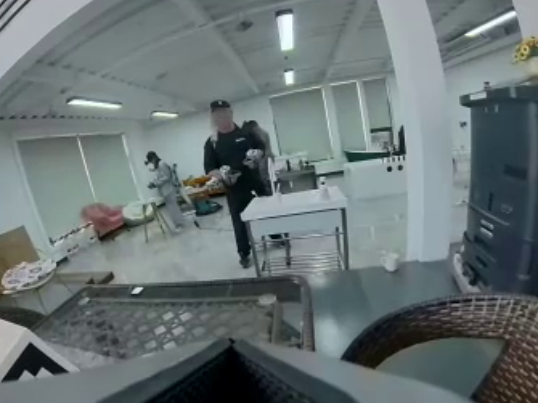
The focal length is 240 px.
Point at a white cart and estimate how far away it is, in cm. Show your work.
Position in the image: (310, 223)
Edges: (249, 238), (346, 227)
Apparent size = √((346 − 249)² + (238 − 227)²) = 98 px
True size ≈ 63.2 cm
Distance from the camera = focal length × true size / apparent size = 240 × 63.2 / 98 = 154.8 cm
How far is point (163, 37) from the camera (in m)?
2.442
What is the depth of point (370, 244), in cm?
234.2
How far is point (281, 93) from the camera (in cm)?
512.1
